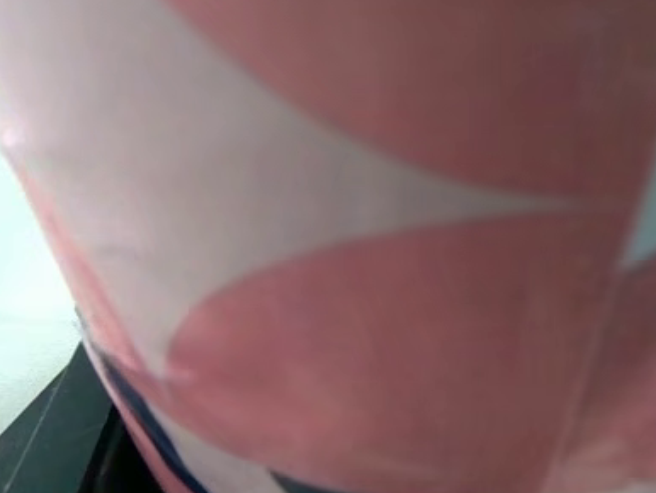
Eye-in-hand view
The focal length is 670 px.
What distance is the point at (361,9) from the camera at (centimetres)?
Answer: Looks like 4 cm.
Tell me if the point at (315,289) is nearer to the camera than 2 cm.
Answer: No
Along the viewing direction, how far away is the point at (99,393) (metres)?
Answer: That's 0.07 m.
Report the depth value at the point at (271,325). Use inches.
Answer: Somewhere near 2 in.
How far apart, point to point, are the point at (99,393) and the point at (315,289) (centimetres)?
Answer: approx 3 cm
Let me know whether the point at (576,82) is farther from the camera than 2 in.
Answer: No
